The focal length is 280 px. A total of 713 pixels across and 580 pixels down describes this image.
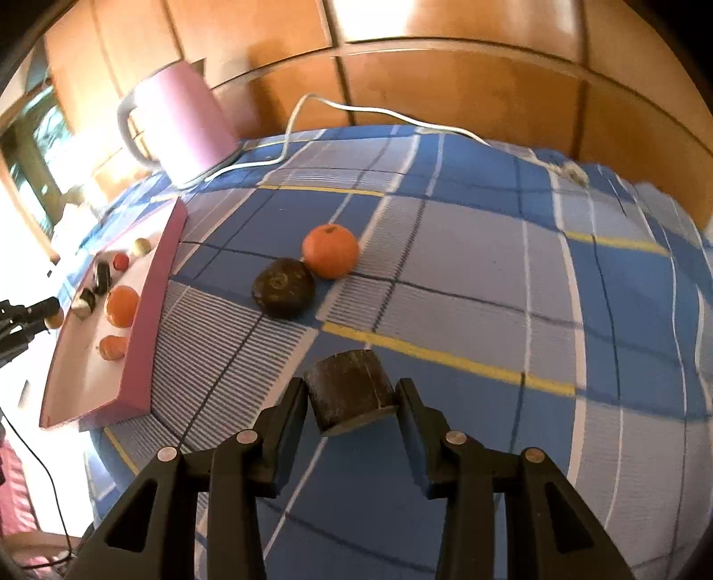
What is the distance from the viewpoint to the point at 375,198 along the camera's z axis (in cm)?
25.0

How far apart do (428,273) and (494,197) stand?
0.129 metres

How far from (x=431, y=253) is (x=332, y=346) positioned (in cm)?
10.2

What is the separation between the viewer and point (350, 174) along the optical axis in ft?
0.945

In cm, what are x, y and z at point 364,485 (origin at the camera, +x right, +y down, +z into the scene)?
(0.7, 8.2, 11.1)

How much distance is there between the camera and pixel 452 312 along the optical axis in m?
0.163

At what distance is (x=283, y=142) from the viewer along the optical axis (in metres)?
0.405

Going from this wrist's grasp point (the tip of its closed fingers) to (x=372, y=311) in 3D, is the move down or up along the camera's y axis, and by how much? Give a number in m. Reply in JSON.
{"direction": "up", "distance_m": 0.037}

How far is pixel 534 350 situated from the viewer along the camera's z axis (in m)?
0.136

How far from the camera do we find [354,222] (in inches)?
9.17

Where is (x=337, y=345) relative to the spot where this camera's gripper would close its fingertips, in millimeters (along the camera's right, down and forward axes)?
(-9, -16, 33)

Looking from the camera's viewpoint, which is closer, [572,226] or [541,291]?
[541,291]

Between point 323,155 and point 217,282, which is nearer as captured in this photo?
point 217,282

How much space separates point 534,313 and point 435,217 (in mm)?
119

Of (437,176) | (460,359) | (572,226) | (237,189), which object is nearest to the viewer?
(460,359)

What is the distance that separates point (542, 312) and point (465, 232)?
0.092 m

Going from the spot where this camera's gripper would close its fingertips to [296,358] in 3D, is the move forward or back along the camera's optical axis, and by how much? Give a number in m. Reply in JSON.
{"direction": "forward", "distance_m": 0.031}

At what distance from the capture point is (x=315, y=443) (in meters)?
0.127

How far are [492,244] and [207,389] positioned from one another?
232 mm

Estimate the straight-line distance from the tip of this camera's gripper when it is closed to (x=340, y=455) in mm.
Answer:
36

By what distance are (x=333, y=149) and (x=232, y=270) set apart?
0.244 m

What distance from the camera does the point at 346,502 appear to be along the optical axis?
0.349 feet

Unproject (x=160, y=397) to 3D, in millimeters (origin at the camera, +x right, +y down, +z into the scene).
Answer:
(-134, 61, 152)

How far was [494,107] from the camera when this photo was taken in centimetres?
28.6

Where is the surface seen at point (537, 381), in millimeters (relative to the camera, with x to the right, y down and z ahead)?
(105, 39, 125)

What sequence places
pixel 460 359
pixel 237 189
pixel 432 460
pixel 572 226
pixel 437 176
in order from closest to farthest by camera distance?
pixel 432 460 < pixel 460 359 < pixel 572 226 < pixel 437 176 < pixel 237 189

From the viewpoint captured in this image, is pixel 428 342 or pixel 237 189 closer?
pixel 428 342
